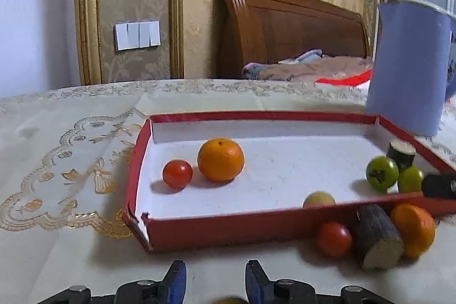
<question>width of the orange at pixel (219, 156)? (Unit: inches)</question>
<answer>1.7 inches.</answer>
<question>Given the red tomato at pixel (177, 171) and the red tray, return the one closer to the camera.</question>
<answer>The red tomato.</answer>
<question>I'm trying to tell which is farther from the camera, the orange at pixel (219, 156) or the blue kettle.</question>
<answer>The blue kettle.</answer>
